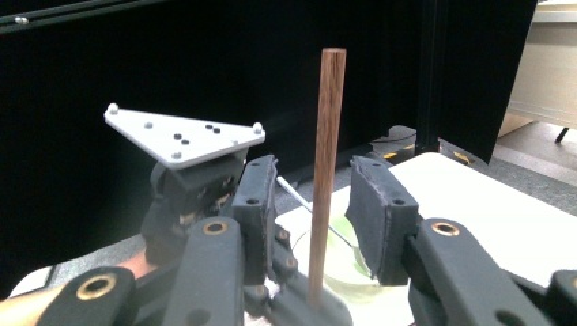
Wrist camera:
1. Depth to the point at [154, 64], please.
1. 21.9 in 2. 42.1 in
2
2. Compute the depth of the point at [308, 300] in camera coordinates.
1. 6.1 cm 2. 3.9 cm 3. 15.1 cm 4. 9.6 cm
3
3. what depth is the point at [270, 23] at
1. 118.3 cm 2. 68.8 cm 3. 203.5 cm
1
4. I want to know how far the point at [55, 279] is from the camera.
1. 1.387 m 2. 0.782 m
1
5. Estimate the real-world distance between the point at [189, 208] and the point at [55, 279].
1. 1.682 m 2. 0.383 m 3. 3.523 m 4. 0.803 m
1
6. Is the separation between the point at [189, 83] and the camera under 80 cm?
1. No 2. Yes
1
